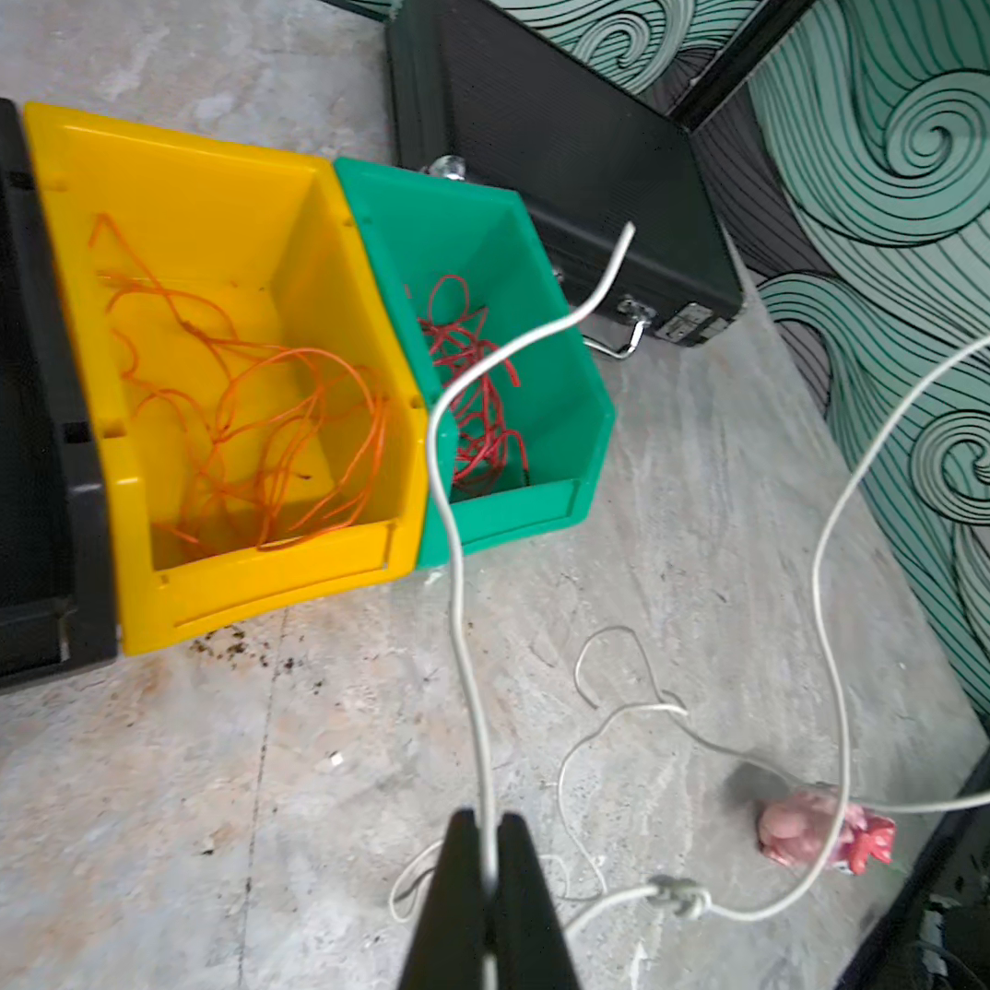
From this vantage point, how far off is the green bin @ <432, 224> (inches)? Looks like 13.6 inches.
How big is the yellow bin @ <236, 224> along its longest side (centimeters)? That's around 18.0 centimeters.
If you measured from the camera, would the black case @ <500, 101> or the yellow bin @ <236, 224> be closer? The yellow bin is in front.
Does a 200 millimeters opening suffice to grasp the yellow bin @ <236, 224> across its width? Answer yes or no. Yes.
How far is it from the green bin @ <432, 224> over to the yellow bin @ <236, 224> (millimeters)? ~106 millimeters
